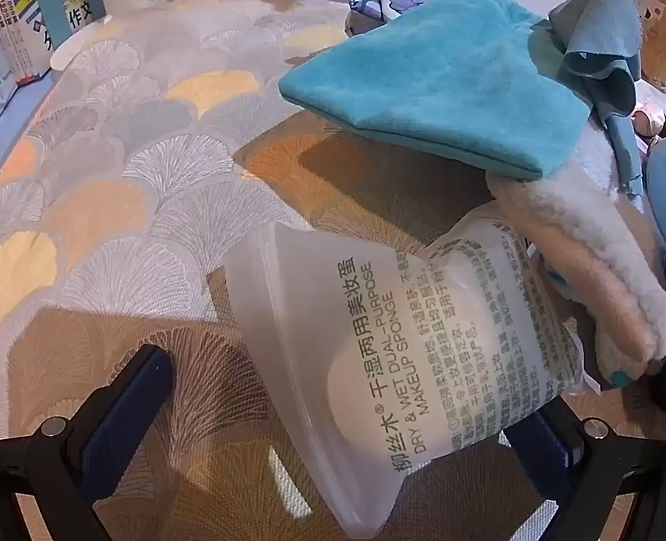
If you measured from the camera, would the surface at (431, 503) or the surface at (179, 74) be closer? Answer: The surface at (431, 503)
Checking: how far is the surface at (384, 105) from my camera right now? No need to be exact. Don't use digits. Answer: Eleven centimetres
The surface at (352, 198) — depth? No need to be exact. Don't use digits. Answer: Fourteen centimetres
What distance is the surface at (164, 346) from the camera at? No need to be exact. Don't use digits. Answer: Eleven centimetres
